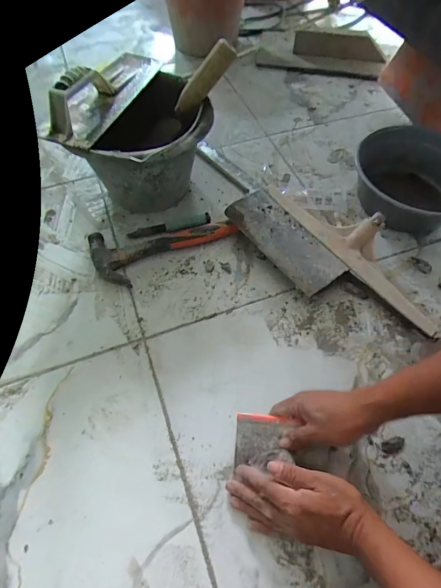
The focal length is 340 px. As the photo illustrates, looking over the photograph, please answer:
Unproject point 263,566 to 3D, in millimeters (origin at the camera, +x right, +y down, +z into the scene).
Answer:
(50, 317, 390)

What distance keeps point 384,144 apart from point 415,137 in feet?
0.236

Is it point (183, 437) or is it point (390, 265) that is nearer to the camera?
point (183, 437)

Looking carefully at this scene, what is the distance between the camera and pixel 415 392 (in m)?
0.354

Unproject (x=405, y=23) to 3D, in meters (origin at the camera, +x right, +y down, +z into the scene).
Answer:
(0.366, -0.534, 0.663)

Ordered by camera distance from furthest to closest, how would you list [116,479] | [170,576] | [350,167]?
1. [350,167]
2. [116,479]
3. [170,576]

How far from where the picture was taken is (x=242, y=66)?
104.4 centimetres

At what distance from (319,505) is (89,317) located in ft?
1.388

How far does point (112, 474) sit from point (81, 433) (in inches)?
2.83

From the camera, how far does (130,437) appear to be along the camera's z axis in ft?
1.506

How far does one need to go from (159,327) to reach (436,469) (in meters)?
0.436

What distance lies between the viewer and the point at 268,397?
0.496 meters

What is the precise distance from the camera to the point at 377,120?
900mm

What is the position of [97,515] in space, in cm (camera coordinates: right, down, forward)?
(-15.0, 27.1, 41.0)

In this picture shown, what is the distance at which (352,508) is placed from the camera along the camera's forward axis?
347 millimetres

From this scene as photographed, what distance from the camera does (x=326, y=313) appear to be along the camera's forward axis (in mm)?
562

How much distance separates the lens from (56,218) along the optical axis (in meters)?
0.675

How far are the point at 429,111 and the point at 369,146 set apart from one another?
0.415 ft

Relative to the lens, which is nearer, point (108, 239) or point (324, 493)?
point (324, 493)

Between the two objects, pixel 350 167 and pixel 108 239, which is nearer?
pixel 108 239

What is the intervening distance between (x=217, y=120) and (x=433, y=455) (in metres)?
0.801

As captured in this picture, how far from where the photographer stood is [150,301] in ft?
1.879

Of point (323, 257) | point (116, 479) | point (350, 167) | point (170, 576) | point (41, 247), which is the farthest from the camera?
point (350, 167)
